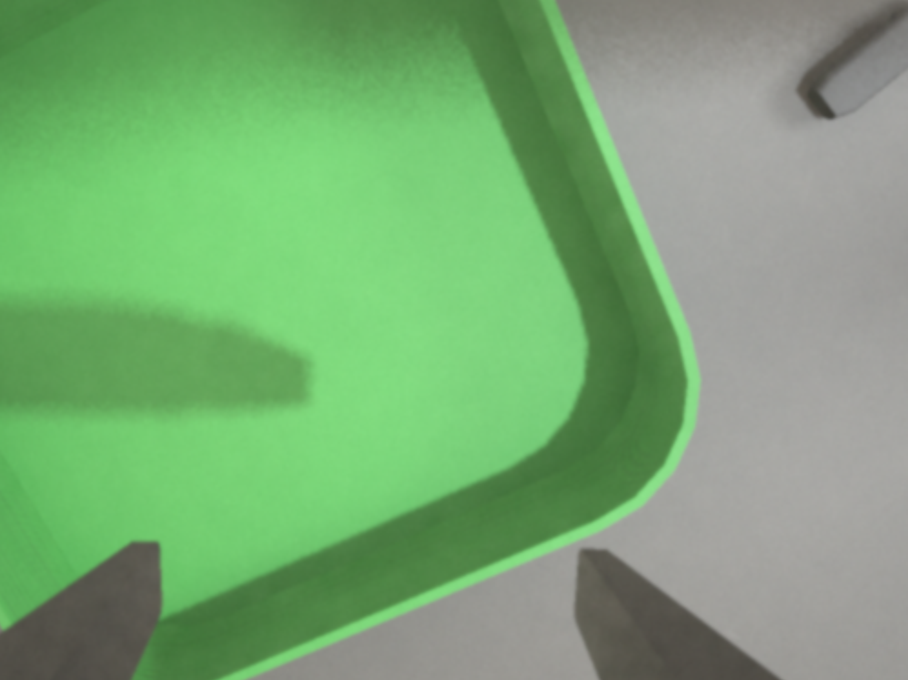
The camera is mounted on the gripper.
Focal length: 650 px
Q: How far left/right must the TCP travel to sit in line with the tray at pixel x=244, y=264?
(A) 4.9 centimetres right
(B) 4.9 centimetres left
A: B
Q: What distance separates the tray at pixel x=244, y=264 from the camera?
(A) 11.4 centimetres
(B) 5.2 centimetres
(C) 24.6 centimetres
(D) 53.4 centimetres
A: C
Q: How long is a straight line from the fingertips to the plug at pixel x=879, y=57?
(A) 24.3 centimetres
(B) 16.4 centimetres
(C) 36.1 centimetres
(D) 11.1 centimetres
A: A
Q: how far are the fingertips from the spot at x=413, y=522?
(A) 13.3 centimetres
(B) 7.0 centimetres
A: A
Q: Ignoring left-right and up-down, how far ahead of the fingers along the gripper's axis is the spot at x=386, y=517?
(A) 12.2 centimetres
(B) 20.5 centimetres
A: A
Q: By how much, and which way, is the spot at x=386, y=517 off to the side of the gripper?
A: 0.6 centimetres right
